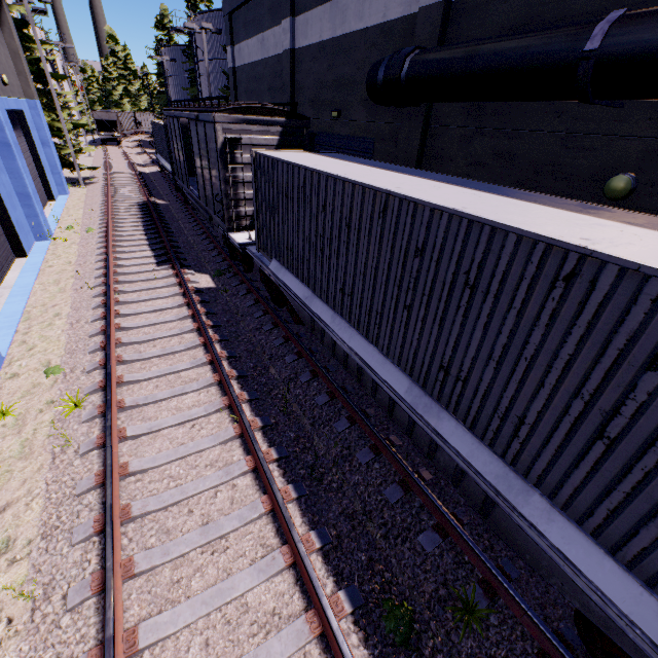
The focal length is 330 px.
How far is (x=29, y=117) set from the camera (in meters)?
18.1

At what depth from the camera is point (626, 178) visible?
5750 mm

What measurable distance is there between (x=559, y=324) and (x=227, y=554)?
4729 millimetres

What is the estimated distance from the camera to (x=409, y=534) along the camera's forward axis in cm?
471

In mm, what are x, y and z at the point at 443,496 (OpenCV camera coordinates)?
(1794, 2614, 5148)

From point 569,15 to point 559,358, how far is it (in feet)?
23.6

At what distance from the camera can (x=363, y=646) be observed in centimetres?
364

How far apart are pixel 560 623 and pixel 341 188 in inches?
253

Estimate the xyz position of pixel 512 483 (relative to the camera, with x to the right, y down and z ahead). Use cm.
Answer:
(199, 168, 357)

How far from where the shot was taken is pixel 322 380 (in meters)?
7.29

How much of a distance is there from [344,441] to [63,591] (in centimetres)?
418

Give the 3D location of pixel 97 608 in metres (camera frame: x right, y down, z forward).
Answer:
(-2.66, 3.20, 3.77)

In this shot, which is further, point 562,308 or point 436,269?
point 436,269

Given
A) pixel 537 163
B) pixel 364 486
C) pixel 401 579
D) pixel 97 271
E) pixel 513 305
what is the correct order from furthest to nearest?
pixel 97 271 → pixel 537 163 → pixel 364 486 → pixel 401 579 → pixel 513 305

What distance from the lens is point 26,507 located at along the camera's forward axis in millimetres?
4758

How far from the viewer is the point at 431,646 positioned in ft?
12.2

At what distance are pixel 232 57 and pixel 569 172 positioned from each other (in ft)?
73.7

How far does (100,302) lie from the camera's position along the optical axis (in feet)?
30.8

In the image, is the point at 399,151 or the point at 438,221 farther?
the point at 399,151

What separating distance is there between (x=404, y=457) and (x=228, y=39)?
26.0 meters

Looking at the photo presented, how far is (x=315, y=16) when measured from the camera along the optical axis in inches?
499

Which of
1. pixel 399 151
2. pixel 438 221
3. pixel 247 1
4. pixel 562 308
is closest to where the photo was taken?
pixel 562 308

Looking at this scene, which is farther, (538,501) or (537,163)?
(537,163)
